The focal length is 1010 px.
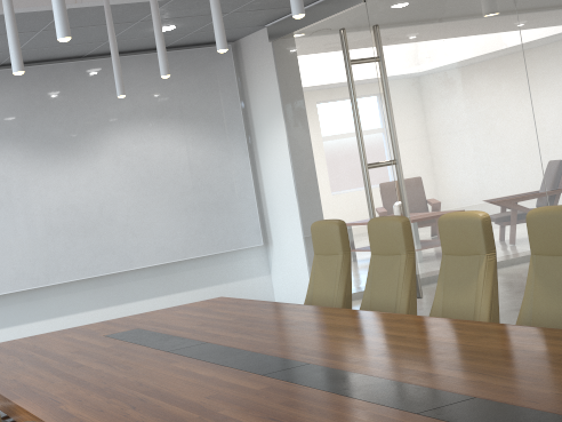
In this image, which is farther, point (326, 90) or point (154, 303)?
point (154, 303)

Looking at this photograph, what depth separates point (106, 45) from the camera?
11.0m

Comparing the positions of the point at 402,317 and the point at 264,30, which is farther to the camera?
the point at 264,30

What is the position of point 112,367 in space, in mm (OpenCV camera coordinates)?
(-932, 868, 5567)

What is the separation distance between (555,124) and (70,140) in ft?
18.3

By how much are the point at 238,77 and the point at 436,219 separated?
4.03 meters

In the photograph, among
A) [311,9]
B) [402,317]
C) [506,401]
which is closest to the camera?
[506,401]

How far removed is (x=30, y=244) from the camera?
1106 centimetres

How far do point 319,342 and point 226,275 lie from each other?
23.0ft

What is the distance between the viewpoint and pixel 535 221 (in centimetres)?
571

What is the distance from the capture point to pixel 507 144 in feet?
27.8

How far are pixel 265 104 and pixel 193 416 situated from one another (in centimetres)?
824

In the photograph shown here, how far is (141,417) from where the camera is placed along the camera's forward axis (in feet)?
13.8

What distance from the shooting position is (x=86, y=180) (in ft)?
37.3

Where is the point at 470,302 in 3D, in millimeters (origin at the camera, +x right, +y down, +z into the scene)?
(1108, 539, 6195)

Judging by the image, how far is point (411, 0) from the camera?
9260mm

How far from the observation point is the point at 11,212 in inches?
432

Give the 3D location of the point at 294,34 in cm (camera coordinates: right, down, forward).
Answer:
(14, -193, 1117)

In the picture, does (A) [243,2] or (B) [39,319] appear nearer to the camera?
(A) [243,2]

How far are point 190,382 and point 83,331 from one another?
2700 millimetres

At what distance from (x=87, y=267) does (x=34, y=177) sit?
1.17m

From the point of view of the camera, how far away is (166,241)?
11.8 meters

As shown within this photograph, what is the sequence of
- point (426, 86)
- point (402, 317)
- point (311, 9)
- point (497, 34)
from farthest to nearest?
point (311, 9) > point (426, 86) > point (497, 34) > point (402, 317)
